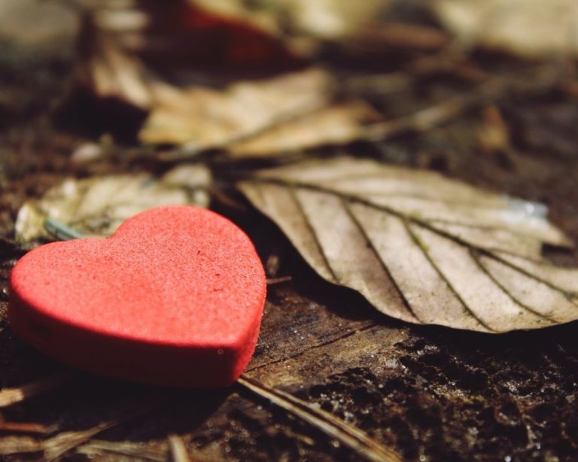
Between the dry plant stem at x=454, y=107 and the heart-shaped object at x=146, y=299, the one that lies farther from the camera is the dry plant stem.
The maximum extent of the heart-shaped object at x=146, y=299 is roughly 3.6 cm.
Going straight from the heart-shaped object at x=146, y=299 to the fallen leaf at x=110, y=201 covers 3.4 cm.
